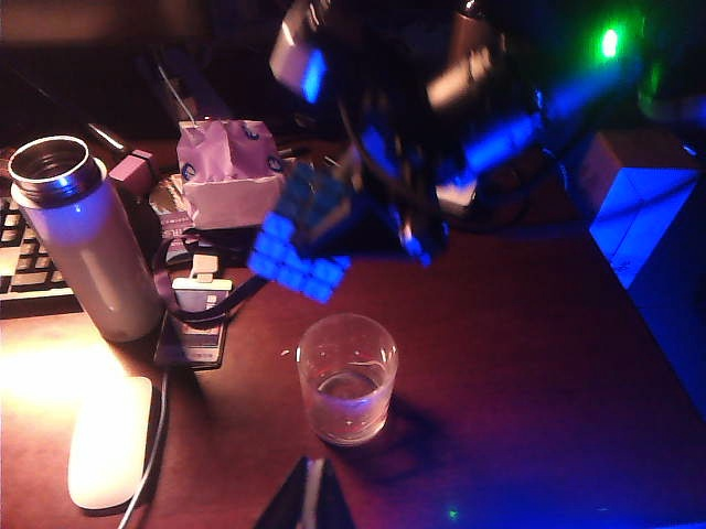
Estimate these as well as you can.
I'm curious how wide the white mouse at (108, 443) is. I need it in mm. 59
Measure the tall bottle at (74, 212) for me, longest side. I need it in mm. 202
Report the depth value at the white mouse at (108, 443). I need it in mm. 415
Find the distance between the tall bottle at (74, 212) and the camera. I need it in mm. 370
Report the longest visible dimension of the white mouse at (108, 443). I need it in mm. 106
